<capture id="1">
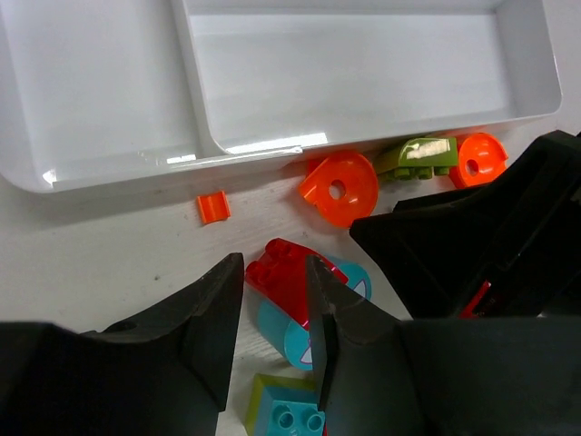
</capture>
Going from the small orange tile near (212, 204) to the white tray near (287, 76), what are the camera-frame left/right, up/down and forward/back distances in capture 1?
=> right: 1.7in; up: 3.3in; forward: 0.8in
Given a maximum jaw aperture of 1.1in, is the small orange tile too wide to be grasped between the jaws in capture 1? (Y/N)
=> N
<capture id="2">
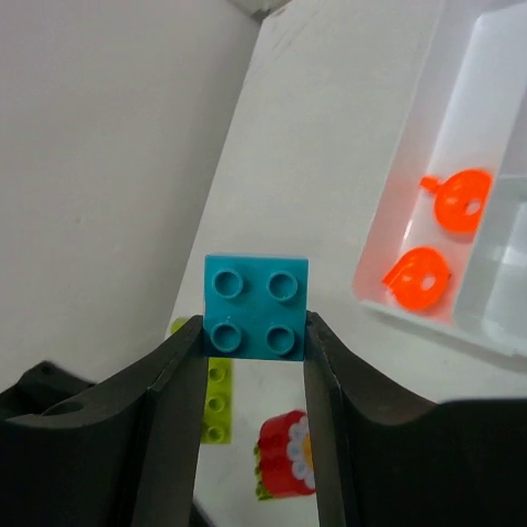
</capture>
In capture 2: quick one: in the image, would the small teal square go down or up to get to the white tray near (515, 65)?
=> up
